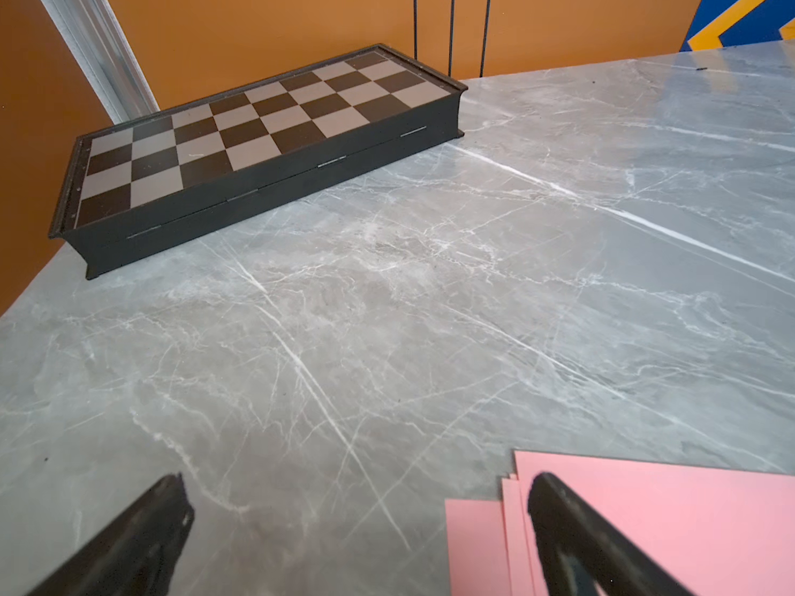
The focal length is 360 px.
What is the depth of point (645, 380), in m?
0.157
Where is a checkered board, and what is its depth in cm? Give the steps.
Pixel: (158, 158)
Edge pixels: (82, 184), (414, 68)
Size in pixels = sqrt((414 - 82)^2 + (184 - 68)^2) = 352 px
Physical size ≈ 28.9 cm
Depth = focal length * physical size / size in pixels = 360 * 28.9 / 352 = 29.6 cm
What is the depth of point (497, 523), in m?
0.130
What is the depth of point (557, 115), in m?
0.316
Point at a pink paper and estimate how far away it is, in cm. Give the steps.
Pixel: (479, 577)
Edge pixels: (449, 560), (506, 555)
Size in pixels = sqrt((506 - 449)^2 + (560 - 555)^2) = 57 px
Physical size ≈ 2.0 cm
Depth = focal length * physical size / size in pixels = 360 * 2.0 / 57 = 12.6 cm
